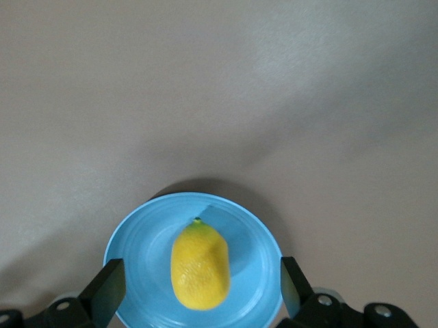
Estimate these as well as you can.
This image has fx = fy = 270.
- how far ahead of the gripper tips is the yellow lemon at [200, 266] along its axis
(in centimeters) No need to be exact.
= 7
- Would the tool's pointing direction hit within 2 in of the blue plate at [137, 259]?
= No.
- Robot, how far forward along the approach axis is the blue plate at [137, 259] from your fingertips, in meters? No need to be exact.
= 0.13
